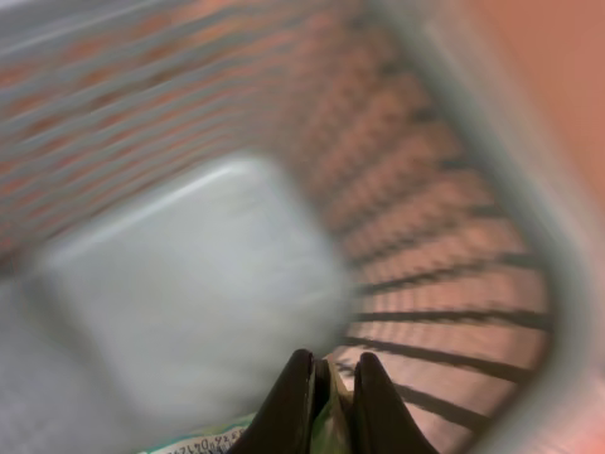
How far apart, point to point, are the spot at (582, 128) and the spot at (49, 43)? Measure in cm.
=> 61.2
Need depth of the spot at (46, 226) from the camera. Measure in cm.
=> 33.7
Measure the straight-line distance from the spot at (296, 199) to the spot at (4, 309). Measure in cm.
=> 26.2
What's the distance from my viewpoint to the spot at (77, 394)? Measure in cm.
=> 34.5
Distance of the spot at (49, 43) from the lens? Measure in cm.
=> 20.5
